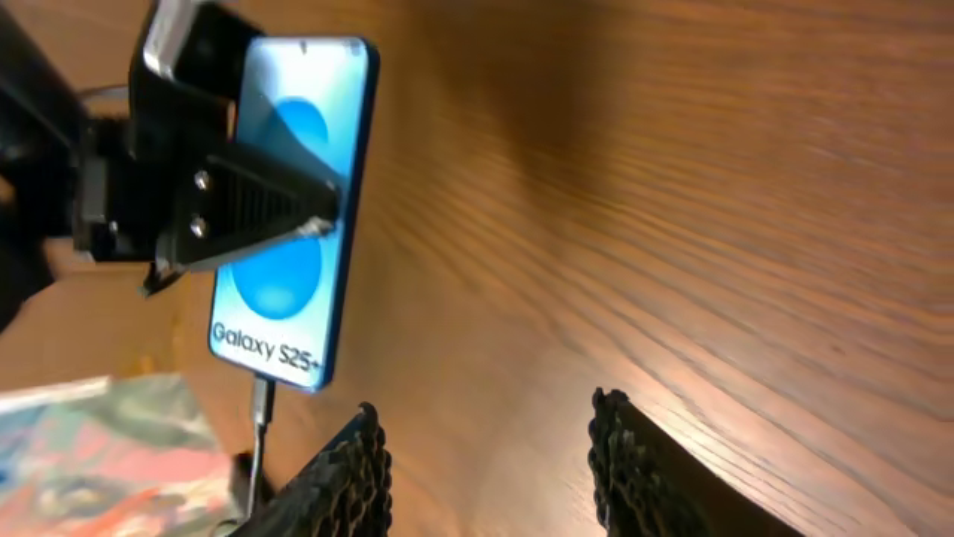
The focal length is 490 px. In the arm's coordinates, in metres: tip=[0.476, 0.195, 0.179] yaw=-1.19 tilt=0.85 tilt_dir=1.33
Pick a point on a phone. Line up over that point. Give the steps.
Phone: at (309, 79)
Where the gripper would land: (736, 348)
Offset right in the image ~ -0.129 m
Offset up in the image ~ 0.119 m
Image right, in the arm's axes = (cos(yaw), sin(yaw)) = (cos(-1.19), sin(-1.19)) = (0.372, -0.928)
Image up, in the arm's axes = (-sin(yaw), cos(yaw)) = (0.928, 0.372)
Move = offset right * image right + offset up * image up = -0.129 * (0.372, -0.928) + 0.119 * (0.928, 0.372) = (0.062, 0.164) m
Target = tip + move = (0.476, 0.195) + (0.062, 0.164) = (0.538, 0.359) m
Length of the move = sqrt(0.062**2 + 0.164**2) = 0.175 m
Lined up already (within 0.02 m)? 0.175 >= 0.02, so no
